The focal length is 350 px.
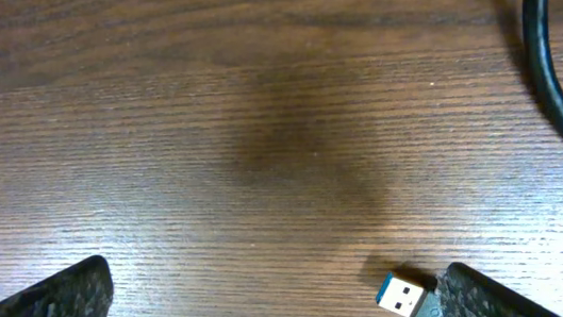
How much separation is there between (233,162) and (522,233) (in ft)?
0.328

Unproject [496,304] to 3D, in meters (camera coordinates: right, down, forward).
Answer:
(0.047, 0.032, 0.075)

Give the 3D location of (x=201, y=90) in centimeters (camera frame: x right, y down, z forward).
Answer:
(-2.8, -2.3, 12.0)

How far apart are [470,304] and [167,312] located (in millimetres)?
111

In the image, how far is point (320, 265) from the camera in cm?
12.6

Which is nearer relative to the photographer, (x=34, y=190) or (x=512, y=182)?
(x=512, y=182)

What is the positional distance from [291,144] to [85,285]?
0.071 meters

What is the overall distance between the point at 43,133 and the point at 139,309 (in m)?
0.080

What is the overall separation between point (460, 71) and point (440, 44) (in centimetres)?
1.1

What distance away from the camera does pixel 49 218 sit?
0.140 meters

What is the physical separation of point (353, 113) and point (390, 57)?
21 millimetres

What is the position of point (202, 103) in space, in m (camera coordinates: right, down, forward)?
(-0.027, -0.019, 0.121)

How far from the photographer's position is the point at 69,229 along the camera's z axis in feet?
0.457

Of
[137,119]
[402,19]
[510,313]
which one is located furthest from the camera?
[137,119]

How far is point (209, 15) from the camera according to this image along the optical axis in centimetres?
11.4

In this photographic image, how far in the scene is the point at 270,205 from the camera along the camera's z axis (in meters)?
0.124

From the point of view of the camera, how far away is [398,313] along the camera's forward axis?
4.67 inches

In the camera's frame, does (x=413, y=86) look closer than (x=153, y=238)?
Yes

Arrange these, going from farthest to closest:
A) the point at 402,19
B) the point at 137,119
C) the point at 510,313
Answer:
the point at 137,119, the point at 402,19, the point at 510,313

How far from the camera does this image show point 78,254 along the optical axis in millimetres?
141

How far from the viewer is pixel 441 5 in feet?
0.339

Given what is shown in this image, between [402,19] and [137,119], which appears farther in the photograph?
[137,119]

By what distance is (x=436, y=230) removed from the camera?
0.384 feet
